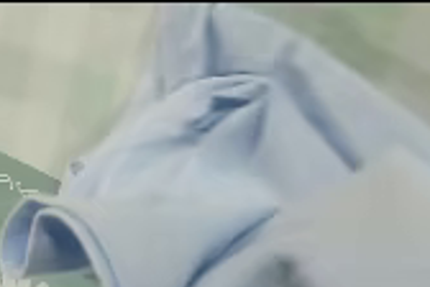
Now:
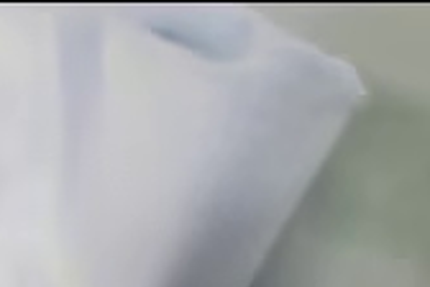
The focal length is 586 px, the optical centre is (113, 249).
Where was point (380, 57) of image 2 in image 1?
out of view
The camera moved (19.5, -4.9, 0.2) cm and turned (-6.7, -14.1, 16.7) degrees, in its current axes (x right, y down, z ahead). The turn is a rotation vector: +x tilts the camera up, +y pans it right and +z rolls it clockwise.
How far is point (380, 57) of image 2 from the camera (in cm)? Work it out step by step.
In image 1: out of view, so can't triangulate
Depth by eye ~ 14.2 cm
